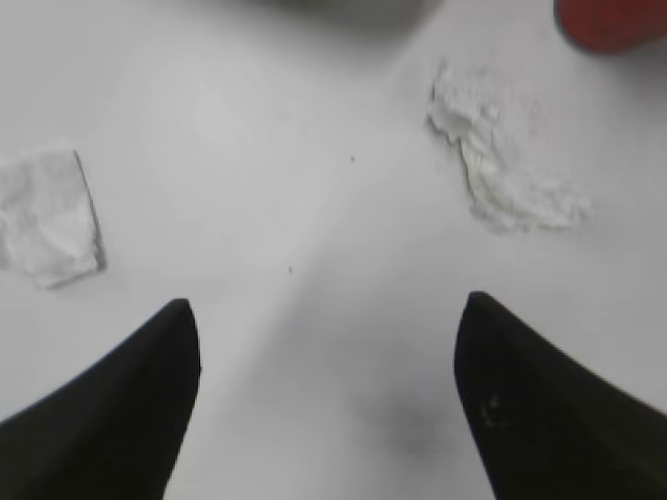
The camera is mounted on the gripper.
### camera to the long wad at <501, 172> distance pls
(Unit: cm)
25.9

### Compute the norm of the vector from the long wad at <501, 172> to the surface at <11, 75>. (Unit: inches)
9.7

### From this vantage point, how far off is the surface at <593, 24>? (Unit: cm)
24.3

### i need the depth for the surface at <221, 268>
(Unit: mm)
263

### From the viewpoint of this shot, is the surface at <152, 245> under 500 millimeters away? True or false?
true

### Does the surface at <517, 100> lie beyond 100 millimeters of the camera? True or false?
true

